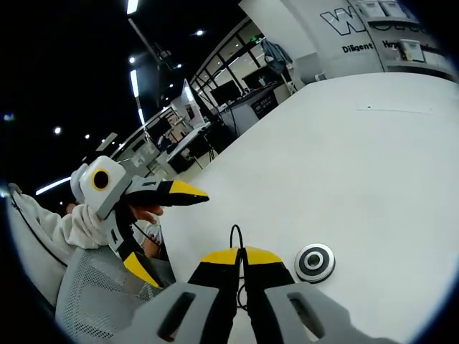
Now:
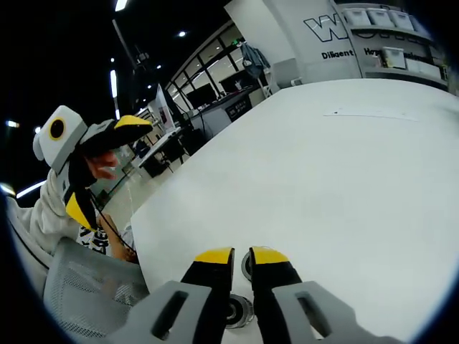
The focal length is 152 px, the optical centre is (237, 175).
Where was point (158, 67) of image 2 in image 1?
[179, 65]
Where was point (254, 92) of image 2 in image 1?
[278, 88]
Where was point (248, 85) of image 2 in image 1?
[272, 81]
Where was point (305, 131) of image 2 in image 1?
[339, 125]
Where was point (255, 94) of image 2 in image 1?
[280, 89]
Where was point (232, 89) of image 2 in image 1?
[255, 86]
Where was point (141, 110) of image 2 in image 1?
[164, 108]
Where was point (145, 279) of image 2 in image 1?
[175, 275]
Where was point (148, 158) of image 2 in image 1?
[175, 155]
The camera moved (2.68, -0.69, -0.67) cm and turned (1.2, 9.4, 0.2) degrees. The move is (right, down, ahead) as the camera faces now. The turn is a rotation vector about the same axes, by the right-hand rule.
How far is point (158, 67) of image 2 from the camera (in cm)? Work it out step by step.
Same point in image 1: (179, 65)
Lens distortion: too large to triangulate
Depth by eye ≈ 305.2 cm
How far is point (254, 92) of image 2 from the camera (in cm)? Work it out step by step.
Same point in image 1: (278, 88)
Lens distortion: too large to triangulate
Depth by eye ≈ 214.3 cm
